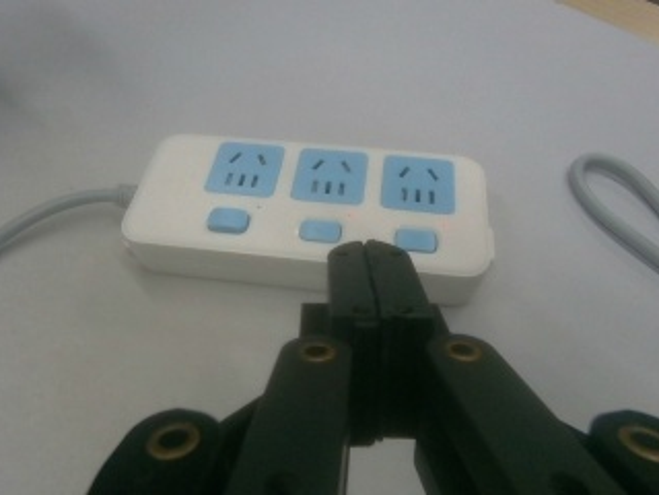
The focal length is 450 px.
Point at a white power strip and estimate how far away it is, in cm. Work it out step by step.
Pixel: (248, 205)
Edges: (136, 195), (490, 235)
Size in the image = √((490 − 136)² + (235 − 195)²) = 356 px
Actual size ≈ 16.5 cm
Distance = focal length × actual size / size in the image = 450 × 16.5 / 356 = 20.9 cm
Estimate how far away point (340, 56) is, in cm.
31.5
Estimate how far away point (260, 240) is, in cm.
19.7
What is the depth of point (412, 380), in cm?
8.2
